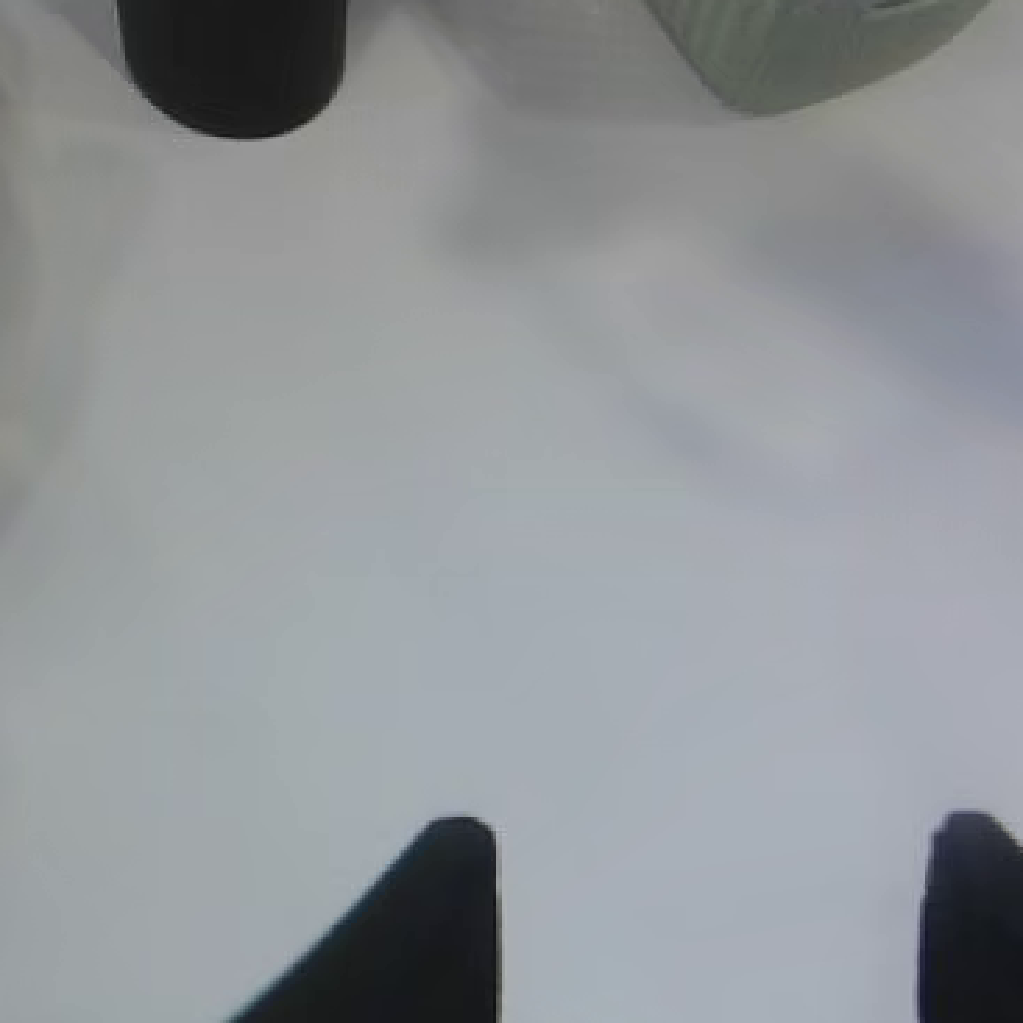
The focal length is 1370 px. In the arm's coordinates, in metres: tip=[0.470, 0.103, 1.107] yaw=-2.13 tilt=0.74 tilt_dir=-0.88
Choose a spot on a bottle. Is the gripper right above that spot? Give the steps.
Bottle: pixel (229, 9)
Going straight down, the gripper lands at: (392, 985)
Error right in the image ≈ -0.081 m
Error up in the image ≈ 0.302 m
Image right, in the arm's axes = (cos(yaw), sin(yaw)) = (cos(-2.13), sin(-2.13)) = (-0.531, -0.848)
Image up, in the arm's axes = (-sin(yaw), cos(yaw)) = (0.848, -0.531)
Move = error right × image right + error up × image up = -0.081 × (-0.531, -0.848) + 0.302 × (0.848, -0.531) = (0.299, -0.092) m
New position = tip + move = (0.470, 0.103) + (0.299, -0.092) = (0.769, 0.011) m
Length of the move = √(0.299² + (-0.092)²) = 0.313 m
Lined up (within 0.02 m)? 0.313 ≥ 0.02, so no
